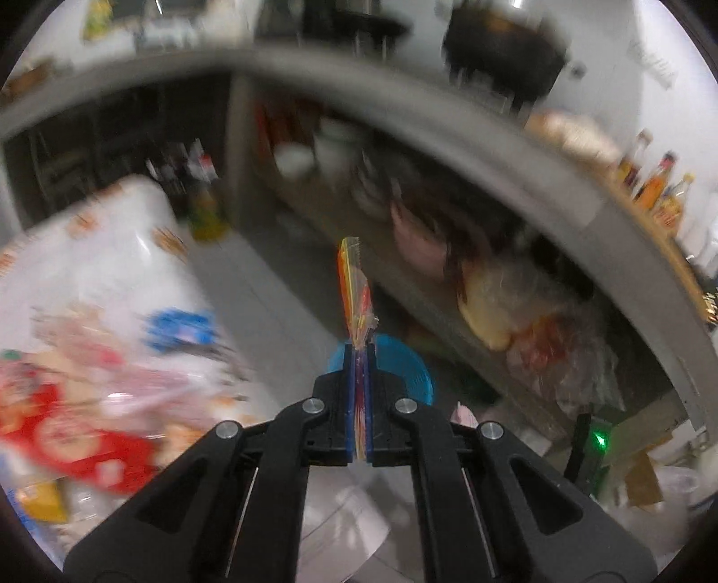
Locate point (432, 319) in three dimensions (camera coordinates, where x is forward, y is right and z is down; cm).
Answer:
(60.2, 16.2, 7.6)

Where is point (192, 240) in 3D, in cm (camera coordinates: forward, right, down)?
(98.4, -70.0, -19.0)

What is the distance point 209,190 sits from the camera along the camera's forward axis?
847 mm

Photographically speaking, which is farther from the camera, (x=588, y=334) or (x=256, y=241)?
(x=256, y=241)

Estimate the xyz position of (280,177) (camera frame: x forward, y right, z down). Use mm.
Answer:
(795, -253, -341)

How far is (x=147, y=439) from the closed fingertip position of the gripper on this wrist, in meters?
0.25

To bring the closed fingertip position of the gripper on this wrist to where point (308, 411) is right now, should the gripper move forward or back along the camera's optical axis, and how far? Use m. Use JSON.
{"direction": "back", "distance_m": 0.055}

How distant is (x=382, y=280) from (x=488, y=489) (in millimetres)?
617

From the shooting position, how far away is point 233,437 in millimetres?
62

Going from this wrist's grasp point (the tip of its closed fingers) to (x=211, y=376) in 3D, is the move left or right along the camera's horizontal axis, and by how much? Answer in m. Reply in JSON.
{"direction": "left", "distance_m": 0.162}

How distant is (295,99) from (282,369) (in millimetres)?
927

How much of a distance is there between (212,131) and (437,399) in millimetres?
1623

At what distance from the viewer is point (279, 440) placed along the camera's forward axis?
0.206 ft

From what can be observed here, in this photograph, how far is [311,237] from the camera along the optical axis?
1140mm

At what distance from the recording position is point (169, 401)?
219 mm

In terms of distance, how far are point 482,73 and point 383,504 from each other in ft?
3.52

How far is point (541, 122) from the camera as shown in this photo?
0.892 feet

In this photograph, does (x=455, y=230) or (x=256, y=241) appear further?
(x=256, y=241)

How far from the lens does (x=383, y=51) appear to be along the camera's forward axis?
0.42 meters

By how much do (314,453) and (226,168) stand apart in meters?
1.12

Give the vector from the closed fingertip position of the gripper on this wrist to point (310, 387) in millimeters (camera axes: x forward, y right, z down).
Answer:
(625, -145, 259)

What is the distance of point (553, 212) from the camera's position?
294 millimetres

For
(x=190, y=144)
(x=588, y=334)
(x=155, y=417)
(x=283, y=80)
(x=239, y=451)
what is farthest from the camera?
(x=190, y=144)

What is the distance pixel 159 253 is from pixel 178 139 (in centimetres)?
109.8

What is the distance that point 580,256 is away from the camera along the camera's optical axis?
301mm

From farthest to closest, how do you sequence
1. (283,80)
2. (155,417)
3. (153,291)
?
1. (283,80)
2. (153,291)
3. (155,417)

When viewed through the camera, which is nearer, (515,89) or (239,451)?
(239,451)
